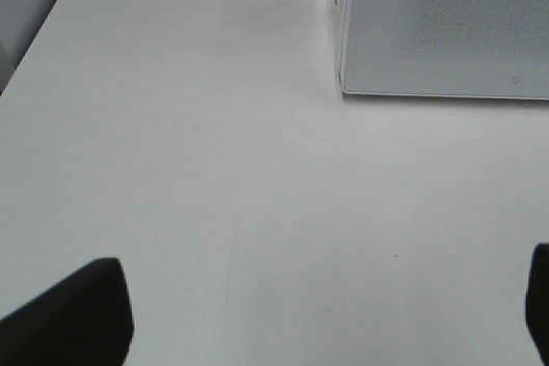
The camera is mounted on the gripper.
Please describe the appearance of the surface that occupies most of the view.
It is a flat, smooth, whitish surface with a few faint marks.
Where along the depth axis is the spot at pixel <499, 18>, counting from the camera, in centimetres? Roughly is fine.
approx. 47 centimeters
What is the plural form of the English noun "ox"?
Oxen
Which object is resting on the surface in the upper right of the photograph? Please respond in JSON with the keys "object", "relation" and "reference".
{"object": "grey box-like object", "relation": "on", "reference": "surface"}
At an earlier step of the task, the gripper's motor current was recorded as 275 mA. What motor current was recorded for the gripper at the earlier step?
The recorded motor current was 275 mA.
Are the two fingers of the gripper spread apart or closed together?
The two fingers of the gripper are spread apart.
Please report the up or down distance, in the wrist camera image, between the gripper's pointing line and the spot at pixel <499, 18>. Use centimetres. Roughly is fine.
up 5 centimeters
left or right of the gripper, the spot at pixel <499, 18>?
right
